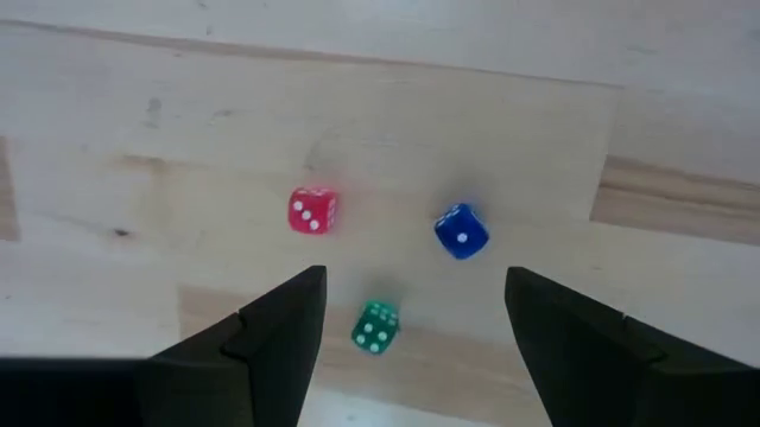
Prompt: Splitting the image with a vertical line between the small red die at (312,205) and the small blue plastic die at (460,227), is the small blue plastic die at (460,227) in the left or right part?
Response: right

Prompt: In standard pixel coordinates, does the small blue plastic die at (460,227) have a larger x-coordinate than the small red die at (312,205)?
Response: yes

